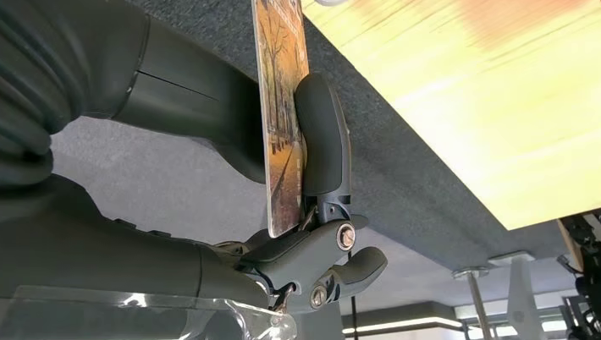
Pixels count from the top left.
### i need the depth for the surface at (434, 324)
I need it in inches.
Roughly 201.6 in.

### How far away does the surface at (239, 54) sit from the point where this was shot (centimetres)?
Roughly 126.6 cm from the viewpoint.

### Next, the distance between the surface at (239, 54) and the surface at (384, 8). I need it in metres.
My estimate is 1.127 m.

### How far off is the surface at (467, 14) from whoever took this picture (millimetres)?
It's roughly 217 mm from the lens.

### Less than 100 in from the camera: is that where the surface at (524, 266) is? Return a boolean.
false

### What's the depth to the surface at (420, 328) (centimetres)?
About 517.3 cm.

